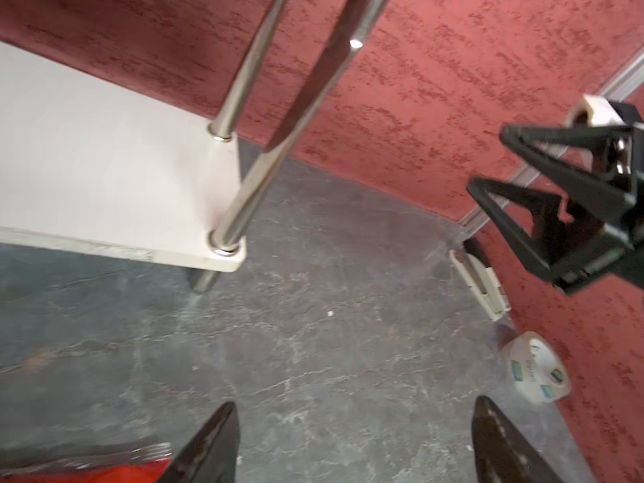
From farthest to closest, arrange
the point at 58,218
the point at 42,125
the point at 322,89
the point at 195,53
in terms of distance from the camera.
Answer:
the point at 195,53
the point at 42,125
the point at 58,218
the point at 322,89

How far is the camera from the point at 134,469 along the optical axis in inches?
9.70

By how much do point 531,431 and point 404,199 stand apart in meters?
0.445

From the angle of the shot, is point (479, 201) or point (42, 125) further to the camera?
point (42, 125)

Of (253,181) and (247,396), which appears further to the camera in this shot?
(247,396)

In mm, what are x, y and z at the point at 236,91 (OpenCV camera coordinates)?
(-92, -155, 384)

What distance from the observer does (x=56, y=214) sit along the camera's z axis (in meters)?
0.274

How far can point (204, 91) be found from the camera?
1.744ft

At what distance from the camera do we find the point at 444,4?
0.472 meters

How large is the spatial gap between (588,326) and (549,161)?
1.953 feet

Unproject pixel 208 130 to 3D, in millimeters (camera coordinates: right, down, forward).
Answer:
(-133, -125, 422)

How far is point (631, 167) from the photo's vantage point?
176 mm

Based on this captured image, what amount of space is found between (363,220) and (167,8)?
39.7 cm

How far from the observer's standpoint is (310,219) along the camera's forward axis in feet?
1.749

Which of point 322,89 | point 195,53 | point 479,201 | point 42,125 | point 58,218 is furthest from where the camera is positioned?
point 195,53

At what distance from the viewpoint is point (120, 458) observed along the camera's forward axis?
0.875ft

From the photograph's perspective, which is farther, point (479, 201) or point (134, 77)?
point (134, 77)

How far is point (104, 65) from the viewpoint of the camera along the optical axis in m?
0.490

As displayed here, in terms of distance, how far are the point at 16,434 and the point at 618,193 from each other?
386 mm

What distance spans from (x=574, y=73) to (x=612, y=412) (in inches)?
22.52

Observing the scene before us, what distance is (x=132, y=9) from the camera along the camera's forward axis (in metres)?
0.442

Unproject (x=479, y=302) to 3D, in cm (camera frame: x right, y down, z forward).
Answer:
(30.6, 11.0, 65.2)

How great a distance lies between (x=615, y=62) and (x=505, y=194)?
0.611m
